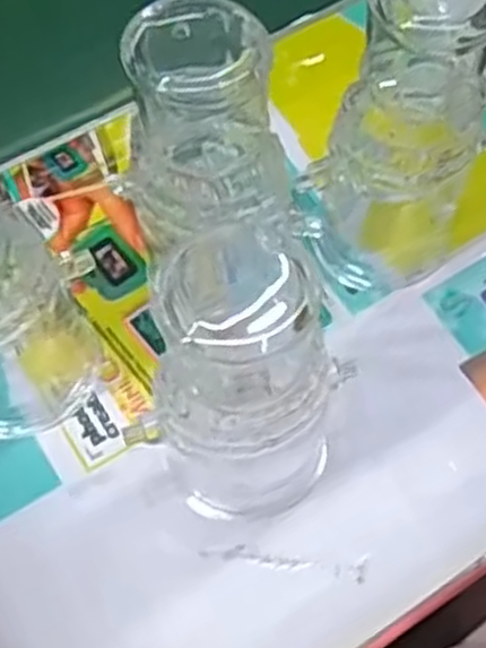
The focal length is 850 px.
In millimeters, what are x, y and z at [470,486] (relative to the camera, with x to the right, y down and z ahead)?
(115, 82, 415)

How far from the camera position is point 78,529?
41.1cm

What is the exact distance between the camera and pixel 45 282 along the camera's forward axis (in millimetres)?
361

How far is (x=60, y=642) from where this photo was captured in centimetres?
39.5

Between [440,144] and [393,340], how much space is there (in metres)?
0.116

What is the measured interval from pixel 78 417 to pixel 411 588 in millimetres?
187

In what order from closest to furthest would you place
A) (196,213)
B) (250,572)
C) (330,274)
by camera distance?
(196,213), (250,572), (330,274)

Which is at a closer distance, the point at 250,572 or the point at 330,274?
the point at 250,572

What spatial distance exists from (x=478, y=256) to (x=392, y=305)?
6.0cm

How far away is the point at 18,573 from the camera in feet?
1.324

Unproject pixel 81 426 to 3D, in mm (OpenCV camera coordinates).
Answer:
(-81, 53, 435)

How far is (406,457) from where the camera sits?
422 millimetres

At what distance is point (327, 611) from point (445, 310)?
0.172 meters

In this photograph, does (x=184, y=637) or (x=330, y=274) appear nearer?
(x=184, y=637)

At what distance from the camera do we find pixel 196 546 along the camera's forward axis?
1.330 ft

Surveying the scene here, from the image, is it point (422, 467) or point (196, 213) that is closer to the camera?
point (196, 213)

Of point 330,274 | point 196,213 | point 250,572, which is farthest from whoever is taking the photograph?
point 330,274

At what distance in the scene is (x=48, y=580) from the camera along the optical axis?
40.4 cm

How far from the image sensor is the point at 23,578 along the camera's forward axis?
40.3 cm

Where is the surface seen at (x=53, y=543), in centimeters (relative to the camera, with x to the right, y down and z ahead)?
(-9.1, 10.5, 40.9)

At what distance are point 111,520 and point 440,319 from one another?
20.2 cm

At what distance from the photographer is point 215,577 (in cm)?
40.1

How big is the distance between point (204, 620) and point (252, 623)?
0.023 metres
